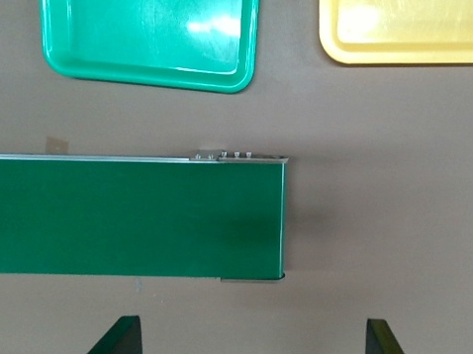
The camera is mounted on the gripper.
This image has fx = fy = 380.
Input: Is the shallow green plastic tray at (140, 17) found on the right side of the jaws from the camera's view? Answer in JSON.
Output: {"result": false}
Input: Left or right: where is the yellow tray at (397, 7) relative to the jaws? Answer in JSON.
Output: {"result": "right"}
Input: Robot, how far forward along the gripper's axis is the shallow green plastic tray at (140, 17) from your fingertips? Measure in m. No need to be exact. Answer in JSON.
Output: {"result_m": 0.33}
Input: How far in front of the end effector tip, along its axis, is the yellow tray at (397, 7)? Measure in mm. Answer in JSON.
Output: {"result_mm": 330}
